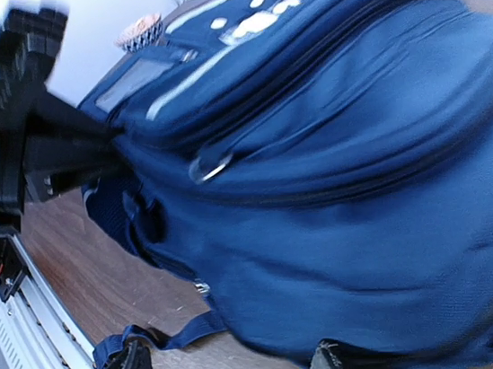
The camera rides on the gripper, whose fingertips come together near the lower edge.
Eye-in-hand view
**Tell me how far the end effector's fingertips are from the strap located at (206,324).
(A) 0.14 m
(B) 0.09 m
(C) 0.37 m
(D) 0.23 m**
(A)

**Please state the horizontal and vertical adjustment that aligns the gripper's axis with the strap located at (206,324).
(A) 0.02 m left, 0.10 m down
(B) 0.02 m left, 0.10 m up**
(A)

